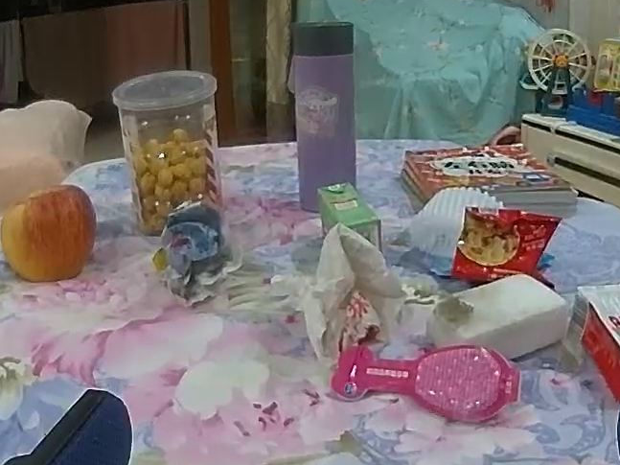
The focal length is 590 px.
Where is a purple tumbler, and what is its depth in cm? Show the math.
Location: (321, 48)
Endpoints: (295, 116), (353, 115)
Span in the image = √((353 − 295)² + (116 − 115)²) = 58 px
Real span ≈ 5.9 cm
Depth = focal length × real span ÷ span in the image = 590 × 5.9 ÷ 58 = 60.0 cm
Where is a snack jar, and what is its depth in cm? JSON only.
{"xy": [167, 112], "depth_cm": 51.5}
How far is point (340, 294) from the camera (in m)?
0.36
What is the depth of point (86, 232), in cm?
46.6
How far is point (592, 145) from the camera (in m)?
1.80
